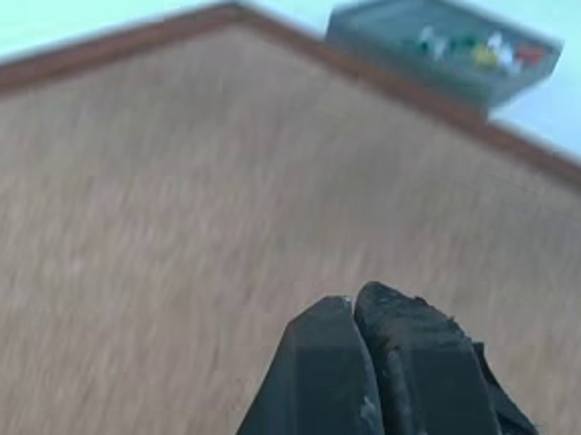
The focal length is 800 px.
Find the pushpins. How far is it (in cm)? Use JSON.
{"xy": [468, 49], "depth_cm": 39.2}
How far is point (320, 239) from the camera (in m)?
0.23
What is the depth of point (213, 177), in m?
0.24
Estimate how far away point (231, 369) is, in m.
0.18
